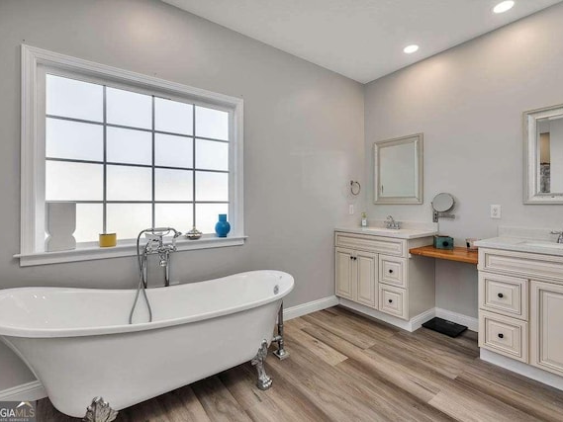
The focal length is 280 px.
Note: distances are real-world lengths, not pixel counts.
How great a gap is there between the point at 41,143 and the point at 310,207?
2.18 m

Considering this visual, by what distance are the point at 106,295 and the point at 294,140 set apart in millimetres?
2037

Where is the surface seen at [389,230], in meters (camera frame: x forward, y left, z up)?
(2.87, -1.12, -0.20)

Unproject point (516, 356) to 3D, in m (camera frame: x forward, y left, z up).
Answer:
(1.83, -1.57, -0.97)

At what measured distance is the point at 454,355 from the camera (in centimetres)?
211

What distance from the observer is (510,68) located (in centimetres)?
227

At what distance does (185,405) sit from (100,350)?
26.1 inches

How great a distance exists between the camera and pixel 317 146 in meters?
3.02

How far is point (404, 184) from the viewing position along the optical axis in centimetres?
305

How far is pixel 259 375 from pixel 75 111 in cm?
218

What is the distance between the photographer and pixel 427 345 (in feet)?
7.47

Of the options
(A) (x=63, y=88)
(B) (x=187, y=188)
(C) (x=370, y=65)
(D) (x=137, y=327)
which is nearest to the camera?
(D) (x=137, y=327)

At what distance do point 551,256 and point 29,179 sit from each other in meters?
3.18

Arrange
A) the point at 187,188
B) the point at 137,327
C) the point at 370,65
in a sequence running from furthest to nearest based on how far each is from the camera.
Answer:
the point at 370,65
the point at 187,188
the point at 137,327

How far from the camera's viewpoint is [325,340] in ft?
7.86

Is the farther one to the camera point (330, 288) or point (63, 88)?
point (330, 288)

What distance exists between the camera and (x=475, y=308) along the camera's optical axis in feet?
8.23

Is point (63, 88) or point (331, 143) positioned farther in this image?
point (331, 143)

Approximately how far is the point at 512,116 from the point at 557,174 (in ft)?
1.90

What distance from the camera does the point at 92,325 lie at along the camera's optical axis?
1.80m

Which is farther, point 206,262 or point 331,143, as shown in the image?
point 331,143

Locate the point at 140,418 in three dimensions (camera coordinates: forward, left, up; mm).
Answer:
(1559, 764, -1134)

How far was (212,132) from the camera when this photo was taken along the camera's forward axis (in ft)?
8.39
